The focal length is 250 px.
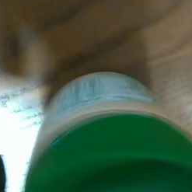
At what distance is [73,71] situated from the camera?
13.8 centimetres

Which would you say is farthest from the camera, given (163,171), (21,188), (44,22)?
(21,188)

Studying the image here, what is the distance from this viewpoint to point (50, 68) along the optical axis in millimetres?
135

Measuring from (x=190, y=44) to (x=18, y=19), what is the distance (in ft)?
0.320

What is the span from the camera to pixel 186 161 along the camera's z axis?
0.067 m

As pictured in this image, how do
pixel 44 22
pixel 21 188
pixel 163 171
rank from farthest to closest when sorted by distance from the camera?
pixel 21 188
pixel 44 22
pixel 163 171

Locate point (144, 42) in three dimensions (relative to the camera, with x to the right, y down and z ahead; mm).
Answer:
(27, -30, 140)

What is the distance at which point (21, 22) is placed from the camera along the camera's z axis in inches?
4.89

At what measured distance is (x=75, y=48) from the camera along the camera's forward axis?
5.27 inches

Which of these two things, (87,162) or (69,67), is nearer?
(87,162)

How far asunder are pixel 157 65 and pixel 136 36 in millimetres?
22

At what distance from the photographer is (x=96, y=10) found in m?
0.129

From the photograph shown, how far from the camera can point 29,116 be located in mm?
141

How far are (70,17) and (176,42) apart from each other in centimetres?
6.3

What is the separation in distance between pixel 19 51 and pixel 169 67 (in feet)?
0.281

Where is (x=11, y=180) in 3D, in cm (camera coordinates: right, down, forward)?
(-5.0, 5.0, 15.2)

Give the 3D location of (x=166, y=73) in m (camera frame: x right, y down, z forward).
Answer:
(0.042, -0.014, 0.149)

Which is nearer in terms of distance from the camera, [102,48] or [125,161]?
[125,161]

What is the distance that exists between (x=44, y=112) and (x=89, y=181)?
8.7 cm

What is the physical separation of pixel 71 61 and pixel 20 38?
1.10 inches

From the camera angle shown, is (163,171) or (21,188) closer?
(163,171)

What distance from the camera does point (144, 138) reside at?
6.9cm

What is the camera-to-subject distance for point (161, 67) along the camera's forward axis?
0.483ft
